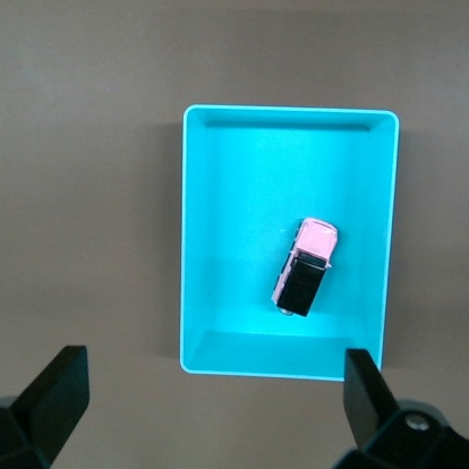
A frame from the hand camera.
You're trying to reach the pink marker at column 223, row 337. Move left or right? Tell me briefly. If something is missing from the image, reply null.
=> null
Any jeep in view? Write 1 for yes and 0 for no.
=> 1
